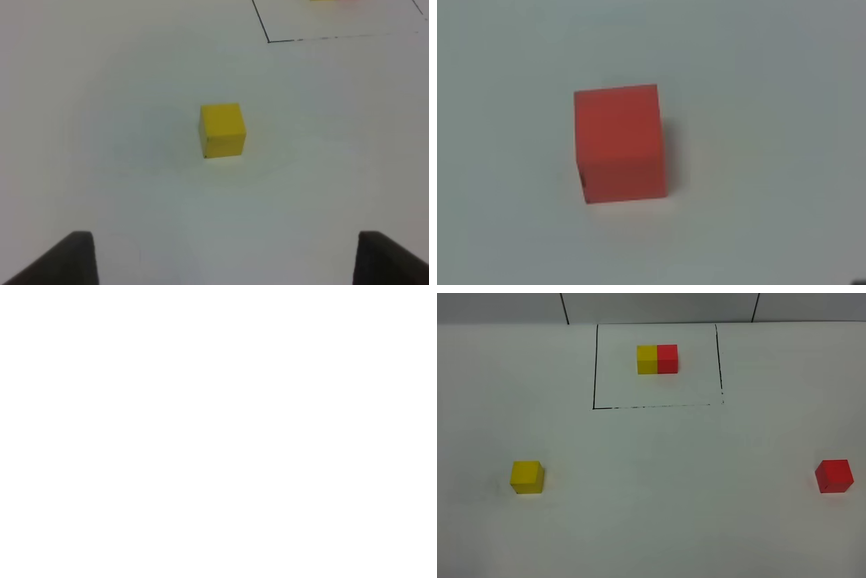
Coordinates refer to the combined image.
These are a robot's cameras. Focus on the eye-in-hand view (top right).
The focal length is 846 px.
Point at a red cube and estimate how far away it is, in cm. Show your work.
Pixel: (621, 142)
Opposite edges: (614, 87), (624, 201)
Size in pixels = √((624 - 614)² + (201 - 87)²) = 114 px
Real size ≈ 5.3 cm
Depth = focal length · real size / size in pixels = 846 · 5.3 / 114 = 39.3 cm
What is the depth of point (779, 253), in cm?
36.9
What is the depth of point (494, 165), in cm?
41.6
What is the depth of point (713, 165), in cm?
40.1
